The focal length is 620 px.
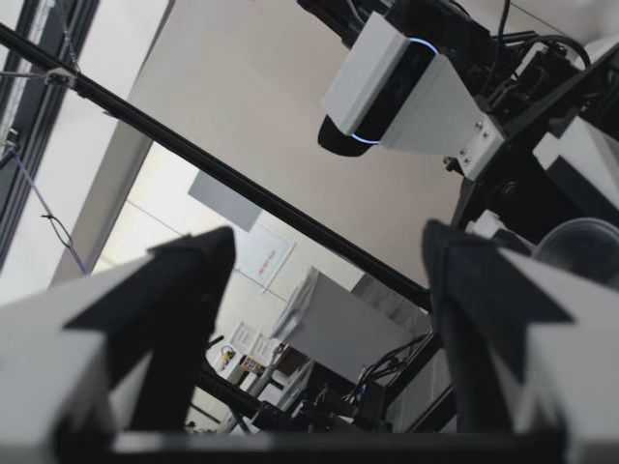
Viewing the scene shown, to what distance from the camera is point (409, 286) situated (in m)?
0.881

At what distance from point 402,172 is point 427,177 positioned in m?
0.037

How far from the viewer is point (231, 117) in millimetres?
968

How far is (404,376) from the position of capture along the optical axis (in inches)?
37.89

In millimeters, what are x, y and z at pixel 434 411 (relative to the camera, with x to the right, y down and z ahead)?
(165, 219, 792)

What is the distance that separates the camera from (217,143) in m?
0.974

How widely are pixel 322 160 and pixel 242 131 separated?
0.448ft

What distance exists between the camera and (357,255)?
875mm

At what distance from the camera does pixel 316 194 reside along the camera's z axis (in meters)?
0.939

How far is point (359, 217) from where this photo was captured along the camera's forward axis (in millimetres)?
922

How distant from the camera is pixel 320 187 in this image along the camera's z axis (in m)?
0.938

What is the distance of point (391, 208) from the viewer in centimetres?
91.5

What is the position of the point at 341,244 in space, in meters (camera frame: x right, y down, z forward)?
(0.050, 0.004, 0.877)

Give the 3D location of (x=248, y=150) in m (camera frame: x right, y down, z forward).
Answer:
(-0.091, -0.142, 0.963)
